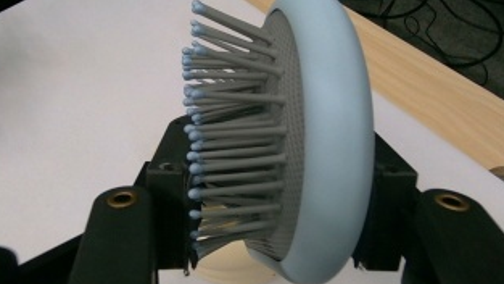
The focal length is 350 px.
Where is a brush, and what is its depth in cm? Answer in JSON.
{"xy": [279, 102], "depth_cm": 7.9}
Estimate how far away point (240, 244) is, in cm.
17.8
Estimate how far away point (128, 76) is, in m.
0.380
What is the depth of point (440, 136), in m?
0.309
